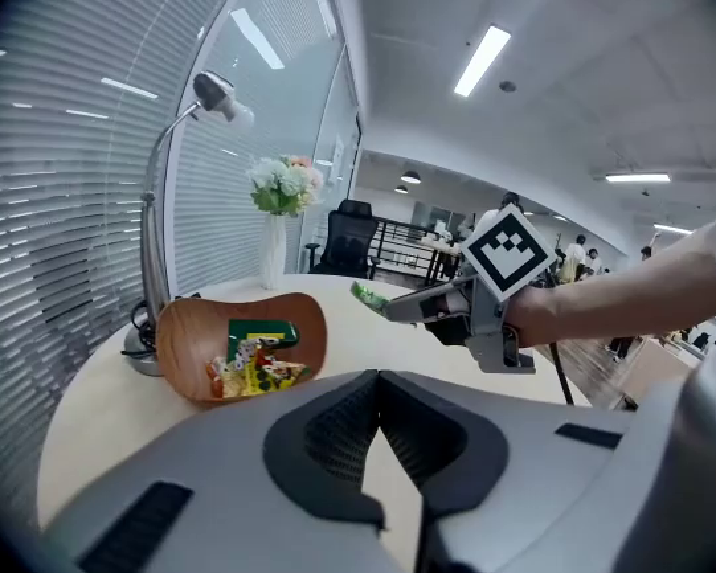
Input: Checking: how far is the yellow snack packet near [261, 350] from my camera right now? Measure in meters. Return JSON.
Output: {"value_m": 0.23}
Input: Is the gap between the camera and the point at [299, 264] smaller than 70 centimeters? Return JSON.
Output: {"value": false}
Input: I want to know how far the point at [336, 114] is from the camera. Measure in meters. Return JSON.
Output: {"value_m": 1.43}
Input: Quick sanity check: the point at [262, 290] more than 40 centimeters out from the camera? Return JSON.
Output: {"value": true}
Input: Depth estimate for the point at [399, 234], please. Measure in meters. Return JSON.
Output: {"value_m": 3.58}
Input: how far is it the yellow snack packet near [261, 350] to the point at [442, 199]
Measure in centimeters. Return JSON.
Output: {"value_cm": 433}
